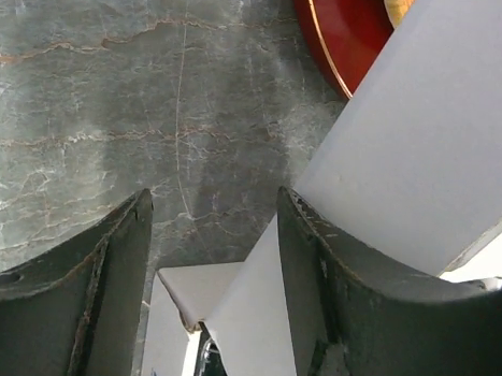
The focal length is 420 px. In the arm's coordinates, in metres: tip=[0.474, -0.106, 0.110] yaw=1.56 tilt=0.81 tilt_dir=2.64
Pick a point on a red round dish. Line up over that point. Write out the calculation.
Red round dish: pixel (345, 24)
Spot straight below the gripper: (138, 149)
Gap right in the image ≈ 0.135 m
Gap up in the image ≈ 0.071 m
Image right, in the arm's axes = (cos(yaw), sin(yaw)) = (cos(1.56), sin(1.56)) = (0.011, 1.000)
Image up, in the arm's axes = (-sin(yaw), cos(yaw)) = (-1.000, 0.011)
Move = gap right × image right + gap up × image up = 0.135 × (0.011, 1.000) + 0.071 × (-1.000, 0.011) = (-0.070, 0.136) m
New position = tip + move = (0.474, -0.106) + (-0.070, 0.136) = (0.404, 0.030) m
Length of the move = √((-0.070)² + 0.136²) = 0.153 m
Already lined up (within 0.02 m)? 0.153 ≥ 0.02, so no
